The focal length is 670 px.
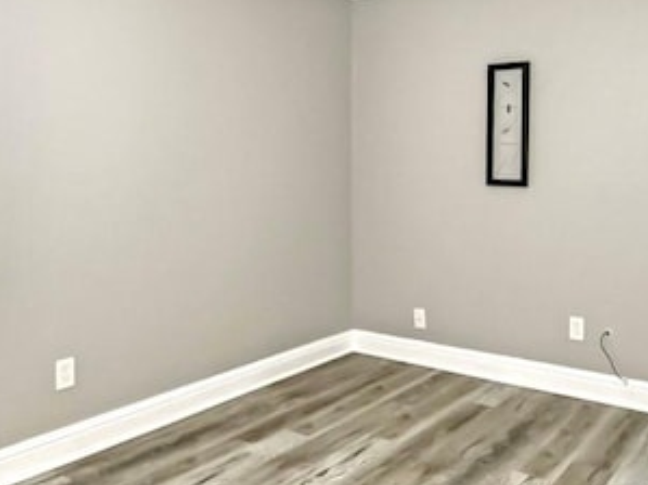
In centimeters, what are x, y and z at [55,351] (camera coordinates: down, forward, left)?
(44, 304, 112)

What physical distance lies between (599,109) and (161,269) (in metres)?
2.39

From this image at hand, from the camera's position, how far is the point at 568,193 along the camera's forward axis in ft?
11.6

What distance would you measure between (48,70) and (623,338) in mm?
3029

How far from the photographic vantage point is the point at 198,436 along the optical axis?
3.30 metres

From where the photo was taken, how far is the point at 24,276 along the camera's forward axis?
2.91m

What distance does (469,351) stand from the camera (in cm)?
403

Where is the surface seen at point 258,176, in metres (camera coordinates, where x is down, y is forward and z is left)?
(-0.39, 3.84, 0.36)

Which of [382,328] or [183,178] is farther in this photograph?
[382,328]

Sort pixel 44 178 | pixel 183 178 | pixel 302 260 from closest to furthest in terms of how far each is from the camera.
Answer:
pixel 44 178, pixel 183 178, pixel 302 260

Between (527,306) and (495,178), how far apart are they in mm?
752

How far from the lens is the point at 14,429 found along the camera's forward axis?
2928 millimetres

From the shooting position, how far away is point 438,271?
13.6 feet

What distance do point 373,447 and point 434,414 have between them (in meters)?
0.47

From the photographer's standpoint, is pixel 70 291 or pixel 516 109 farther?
pixel 516 109

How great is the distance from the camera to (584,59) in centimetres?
340

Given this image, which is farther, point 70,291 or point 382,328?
point 382,328

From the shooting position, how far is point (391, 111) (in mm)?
4230

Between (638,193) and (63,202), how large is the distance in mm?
2738

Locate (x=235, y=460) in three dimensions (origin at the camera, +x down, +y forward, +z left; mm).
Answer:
(913, 3047, 362)

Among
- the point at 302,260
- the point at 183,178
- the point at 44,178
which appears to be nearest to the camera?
the point at 44,178

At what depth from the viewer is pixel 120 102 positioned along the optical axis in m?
3.13

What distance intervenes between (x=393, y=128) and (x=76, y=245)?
205cm
